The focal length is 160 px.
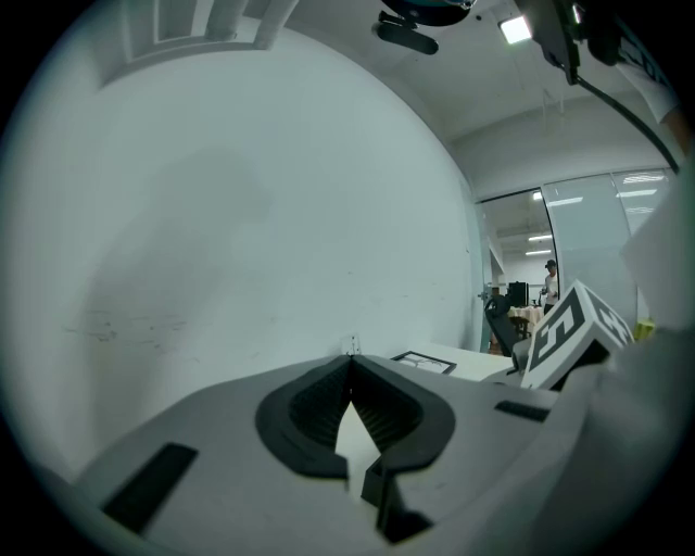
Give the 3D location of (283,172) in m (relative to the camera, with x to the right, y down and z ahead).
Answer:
(-0.163, -0.267, 0.356)

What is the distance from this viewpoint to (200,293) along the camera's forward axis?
9.92 inches

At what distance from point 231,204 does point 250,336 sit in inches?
11.16

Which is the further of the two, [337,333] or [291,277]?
[337,333]

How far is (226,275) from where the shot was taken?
285 mm

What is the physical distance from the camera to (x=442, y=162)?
103.3 cm

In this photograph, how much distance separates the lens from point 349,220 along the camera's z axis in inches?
18.62

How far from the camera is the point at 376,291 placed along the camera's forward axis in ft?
1.746

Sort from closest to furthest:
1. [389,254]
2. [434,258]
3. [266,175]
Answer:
[266,175] → [389,254] → [434,258]

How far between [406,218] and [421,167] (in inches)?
17.26

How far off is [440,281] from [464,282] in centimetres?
45.1

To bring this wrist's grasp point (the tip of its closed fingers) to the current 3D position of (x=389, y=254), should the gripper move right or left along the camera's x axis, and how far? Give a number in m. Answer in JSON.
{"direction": "right", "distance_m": 0.137}

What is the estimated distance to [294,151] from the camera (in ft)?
1.214

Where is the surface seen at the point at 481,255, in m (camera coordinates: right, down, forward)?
(1.394, -0.232, 1.438)

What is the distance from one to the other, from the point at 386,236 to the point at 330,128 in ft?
1.397

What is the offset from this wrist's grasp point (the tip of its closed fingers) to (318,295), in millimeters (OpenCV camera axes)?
(-84, -7, 301)

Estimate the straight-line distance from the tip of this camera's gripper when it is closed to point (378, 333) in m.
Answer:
0.456

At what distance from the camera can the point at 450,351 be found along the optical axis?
624 mm

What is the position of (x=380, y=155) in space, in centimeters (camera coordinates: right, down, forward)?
(13.1, -50.4, 57.8)

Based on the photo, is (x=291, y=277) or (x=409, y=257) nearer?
(x=291, y=277)

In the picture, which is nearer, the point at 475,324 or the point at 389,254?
the point at 389,254

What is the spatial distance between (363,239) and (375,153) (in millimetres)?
386

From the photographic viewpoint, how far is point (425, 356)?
559 millimetres

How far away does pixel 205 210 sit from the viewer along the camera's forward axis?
0.257 m

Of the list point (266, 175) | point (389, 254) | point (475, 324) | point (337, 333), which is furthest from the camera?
point (475, 324)

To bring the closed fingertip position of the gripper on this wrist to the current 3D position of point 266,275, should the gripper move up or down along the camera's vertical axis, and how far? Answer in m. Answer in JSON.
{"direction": "up", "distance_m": 0.059}

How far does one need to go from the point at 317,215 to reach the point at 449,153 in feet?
5.497
